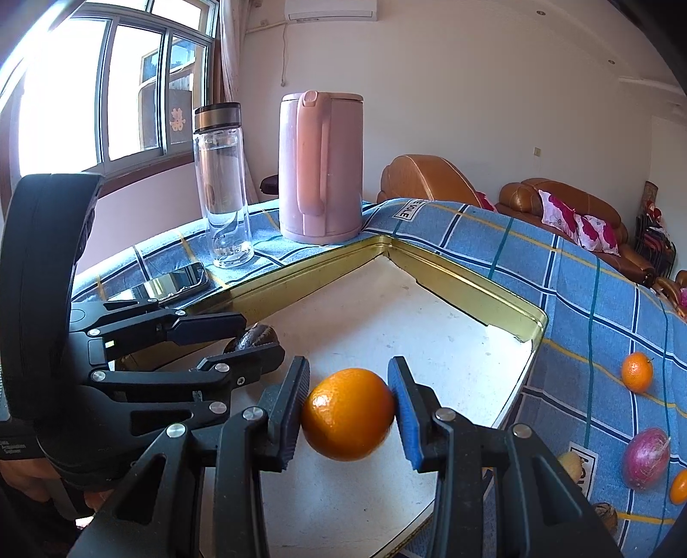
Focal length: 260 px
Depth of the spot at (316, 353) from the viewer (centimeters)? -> Measured from the camera, the spot at (316, 353) is 20.3cm away.
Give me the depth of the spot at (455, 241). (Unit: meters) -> Looking through the camera, the spot at (455, 241) is about 0.342m away.
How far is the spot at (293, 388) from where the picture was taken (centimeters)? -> The distance from the camera to the spot at (293, 388) is 9.0cm.
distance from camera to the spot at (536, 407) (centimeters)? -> From where the picture was taken, the spot at (536, 407) is about 15.6cm away.
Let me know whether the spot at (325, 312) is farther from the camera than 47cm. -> nope
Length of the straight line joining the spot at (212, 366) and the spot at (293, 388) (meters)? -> The distance of the spot at (212, 366) from the spot at (293, 388) is about 0.051m.
